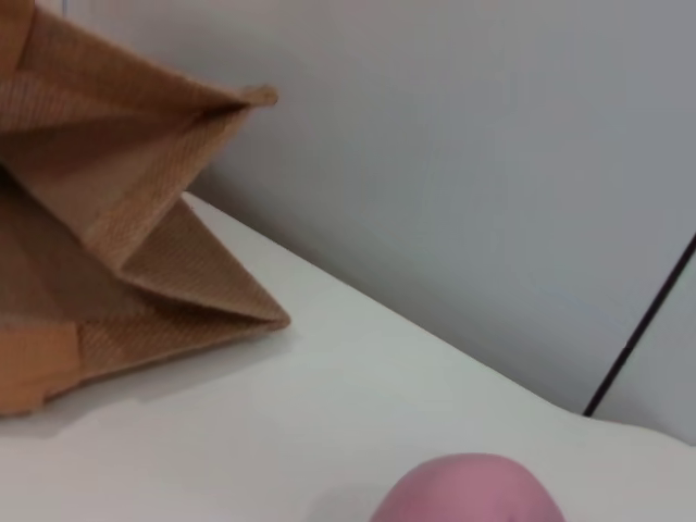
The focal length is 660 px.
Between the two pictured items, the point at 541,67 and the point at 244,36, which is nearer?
the point at 541,67

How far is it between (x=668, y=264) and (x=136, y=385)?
22.2 centimetres

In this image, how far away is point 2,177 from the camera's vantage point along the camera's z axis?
32.5 centimetres

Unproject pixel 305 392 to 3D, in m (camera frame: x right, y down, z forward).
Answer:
(-0.021, 0.054, 0.274)

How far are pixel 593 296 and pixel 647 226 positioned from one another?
0.138 ft

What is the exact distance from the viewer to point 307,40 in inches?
13.50

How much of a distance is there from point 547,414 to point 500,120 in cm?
13.6

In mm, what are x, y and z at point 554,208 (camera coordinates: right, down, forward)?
(90, -25, 300)

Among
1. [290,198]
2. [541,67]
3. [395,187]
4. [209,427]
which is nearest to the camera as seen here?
[209,427]

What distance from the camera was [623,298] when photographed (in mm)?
298

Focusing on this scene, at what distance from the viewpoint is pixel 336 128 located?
1.157 feet

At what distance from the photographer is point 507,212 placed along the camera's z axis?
12.36 inches

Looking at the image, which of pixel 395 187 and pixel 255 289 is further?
pixel 395 187

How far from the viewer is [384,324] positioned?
0.33m

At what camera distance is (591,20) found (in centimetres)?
26.2

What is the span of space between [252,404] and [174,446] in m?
0.04

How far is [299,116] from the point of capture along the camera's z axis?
0.36 m

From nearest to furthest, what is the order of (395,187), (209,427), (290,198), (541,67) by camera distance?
(209,427), (541,67), (395,187), (290,198)

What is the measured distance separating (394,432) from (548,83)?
0.16m

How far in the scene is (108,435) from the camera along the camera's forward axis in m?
0.23

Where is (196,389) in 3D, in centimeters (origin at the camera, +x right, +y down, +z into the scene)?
(-6.2, 5.0, 25.8)

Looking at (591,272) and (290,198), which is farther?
(290,198)

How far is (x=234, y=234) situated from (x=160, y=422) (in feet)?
0.47
